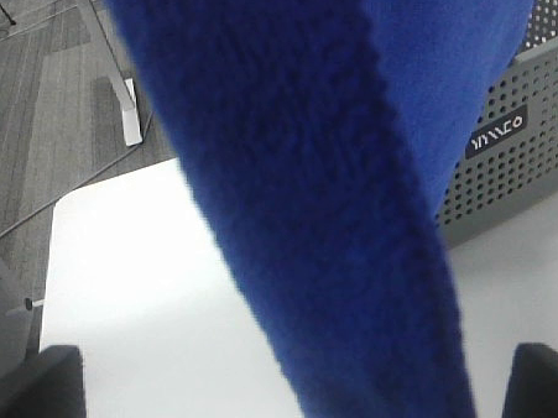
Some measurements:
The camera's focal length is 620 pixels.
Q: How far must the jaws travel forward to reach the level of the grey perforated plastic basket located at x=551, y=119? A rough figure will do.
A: About 36cm, forward only.
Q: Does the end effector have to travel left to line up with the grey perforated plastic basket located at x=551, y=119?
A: No.
